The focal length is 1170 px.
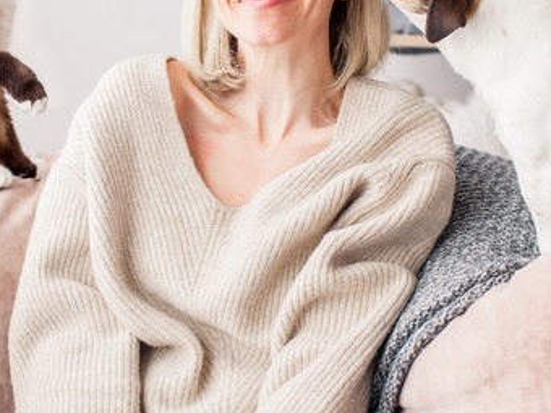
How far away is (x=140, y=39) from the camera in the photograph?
9.01 feet

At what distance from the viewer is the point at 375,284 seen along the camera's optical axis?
145 centimetres

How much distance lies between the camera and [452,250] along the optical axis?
148 cm

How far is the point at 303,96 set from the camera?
1.61 m

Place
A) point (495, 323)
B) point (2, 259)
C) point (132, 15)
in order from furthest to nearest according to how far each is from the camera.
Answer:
1. point (132, 15)
2. point (2, 259)
3. point (495, 323)

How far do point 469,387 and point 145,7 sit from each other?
1.66m

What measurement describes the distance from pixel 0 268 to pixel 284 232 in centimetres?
40

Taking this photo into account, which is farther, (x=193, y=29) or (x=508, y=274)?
(x=193, y=29)

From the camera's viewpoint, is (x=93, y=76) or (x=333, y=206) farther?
(x=93, y=76)

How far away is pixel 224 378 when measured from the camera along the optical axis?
4.77 feet

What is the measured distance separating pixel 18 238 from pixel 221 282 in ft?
1.04

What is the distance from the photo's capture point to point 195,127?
1.60 meters

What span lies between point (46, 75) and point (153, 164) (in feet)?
4.21

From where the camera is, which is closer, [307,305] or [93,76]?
[307,305]

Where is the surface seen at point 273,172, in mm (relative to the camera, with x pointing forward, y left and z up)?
(1546, 4, 45)

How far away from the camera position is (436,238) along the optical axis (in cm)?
153

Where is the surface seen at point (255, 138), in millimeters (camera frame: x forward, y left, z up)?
(1586, 28, 92)

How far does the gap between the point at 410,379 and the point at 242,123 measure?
0.43 meters

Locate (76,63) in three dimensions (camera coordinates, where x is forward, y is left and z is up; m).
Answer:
(2.73, 0.47, 0.34)

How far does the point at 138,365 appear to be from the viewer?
1.44 meters

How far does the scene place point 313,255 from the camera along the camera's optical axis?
4.74 ft

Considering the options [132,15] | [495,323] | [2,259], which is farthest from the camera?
[132,15]

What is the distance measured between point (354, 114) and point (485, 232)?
0.23 m
